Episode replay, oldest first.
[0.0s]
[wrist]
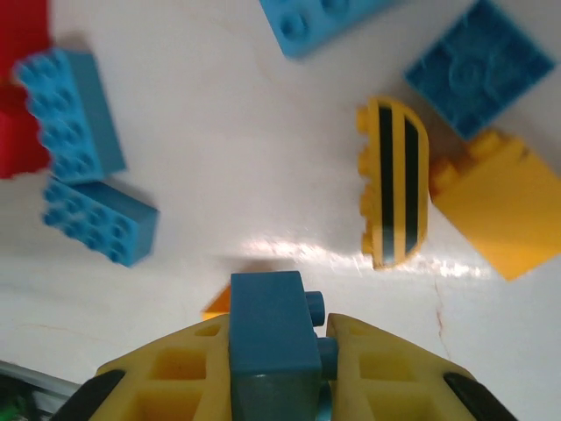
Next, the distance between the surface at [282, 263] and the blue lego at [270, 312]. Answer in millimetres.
100 mm

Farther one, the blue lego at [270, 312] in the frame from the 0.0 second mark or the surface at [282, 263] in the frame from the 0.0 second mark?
the surface at [282, 263] in the frame from the 0.0 second mark

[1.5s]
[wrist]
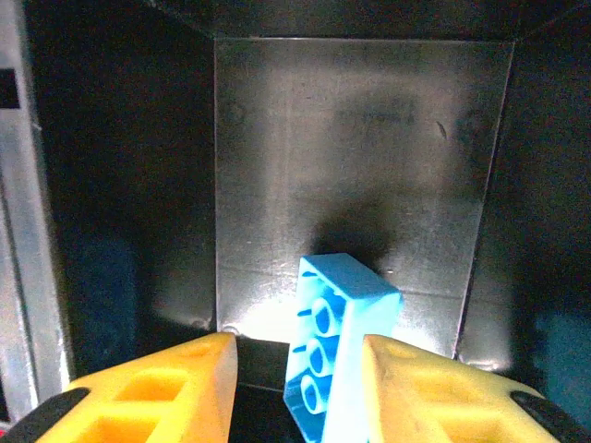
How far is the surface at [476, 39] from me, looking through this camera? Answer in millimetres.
108 mm

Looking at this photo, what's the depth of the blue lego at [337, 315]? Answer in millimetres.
113 mm

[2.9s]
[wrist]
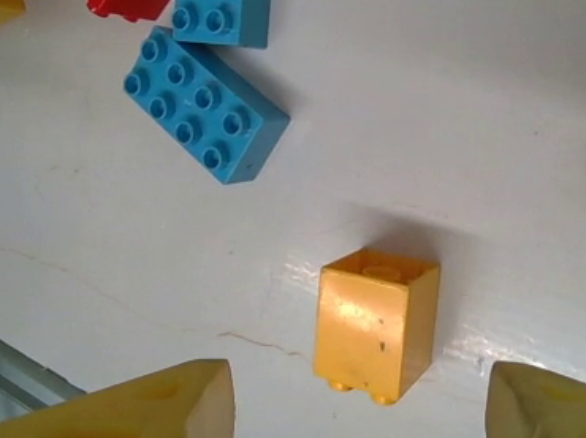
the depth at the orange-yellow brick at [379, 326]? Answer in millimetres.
199 mm

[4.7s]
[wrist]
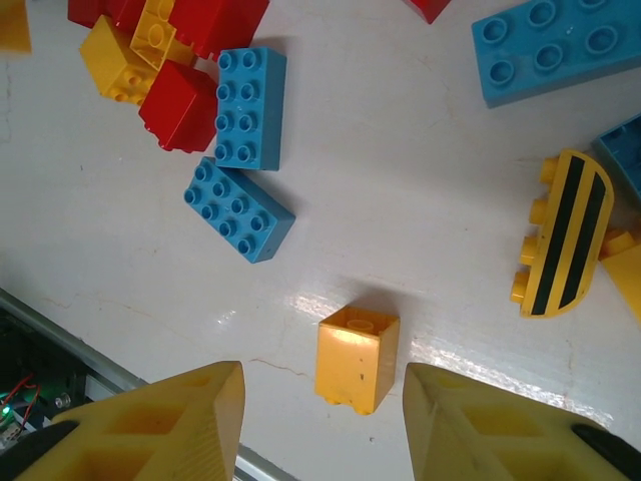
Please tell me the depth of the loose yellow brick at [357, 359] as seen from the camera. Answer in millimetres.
183 mm

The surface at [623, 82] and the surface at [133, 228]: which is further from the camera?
the surface at [133, 228]

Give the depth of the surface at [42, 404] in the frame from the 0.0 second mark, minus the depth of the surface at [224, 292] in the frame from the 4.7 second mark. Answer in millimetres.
63 mm

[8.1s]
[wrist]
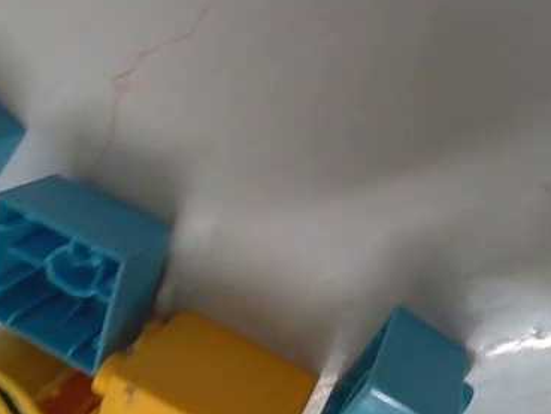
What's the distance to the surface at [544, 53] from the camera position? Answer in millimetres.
104 mm

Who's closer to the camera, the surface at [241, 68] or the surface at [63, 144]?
the surface at [241, 68]

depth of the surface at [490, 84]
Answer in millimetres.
109 mm

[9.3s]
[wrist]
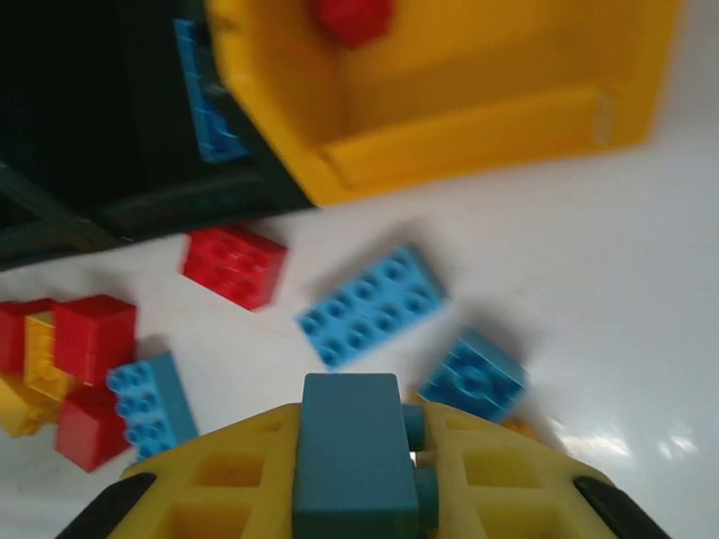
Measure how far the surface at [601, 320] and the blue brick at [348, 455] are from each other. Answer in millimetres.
150 mm

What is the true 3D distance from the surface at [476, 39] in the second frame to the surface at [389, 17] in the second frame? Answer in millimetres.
32 mm

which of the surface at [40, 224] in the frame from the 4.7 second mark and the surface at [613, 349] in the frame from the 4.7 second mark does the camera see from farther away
the surface at [40, 224] in the frame from the 4.7 second mark

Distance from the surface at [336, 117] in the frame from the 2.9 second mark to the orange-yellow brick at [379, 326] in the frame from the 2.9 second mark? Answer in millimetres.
79 mm

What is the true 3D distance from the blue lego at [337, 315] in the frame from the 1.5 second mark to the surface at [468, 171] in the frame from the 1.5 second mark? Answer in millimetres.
64 mm

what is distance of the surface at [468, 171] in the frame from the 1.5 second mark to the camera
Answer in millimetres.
120 mm

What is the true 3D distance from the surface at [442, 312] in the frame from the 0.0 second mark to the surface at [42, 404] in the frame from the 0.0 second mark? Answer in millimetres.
365 mm

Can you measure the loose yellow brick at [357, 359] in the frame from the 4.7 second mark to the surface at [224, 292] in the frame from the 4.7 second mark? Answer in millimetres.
112 mm

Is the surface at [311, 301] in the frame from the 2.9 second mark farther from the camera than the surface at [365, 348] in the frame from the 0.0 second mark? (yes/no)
yes

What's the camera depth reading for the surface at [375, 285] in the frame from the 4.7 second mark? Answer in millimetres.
209 mm

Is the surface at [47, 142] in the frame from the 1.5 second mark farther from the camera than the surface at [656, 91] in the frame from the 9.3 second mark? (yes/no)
no

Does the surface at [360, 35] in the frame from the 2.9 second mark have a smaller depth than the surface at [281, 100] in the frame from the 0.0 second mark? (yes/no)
no

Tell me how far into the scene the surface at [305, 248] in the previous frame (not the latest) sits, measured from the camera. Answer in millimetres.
132 mm

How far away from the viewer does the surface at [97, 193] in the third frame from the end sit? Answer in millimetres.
310 mm

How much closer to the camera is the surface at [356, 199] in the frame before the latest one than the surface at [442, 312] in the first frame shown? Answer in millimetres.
36 mm

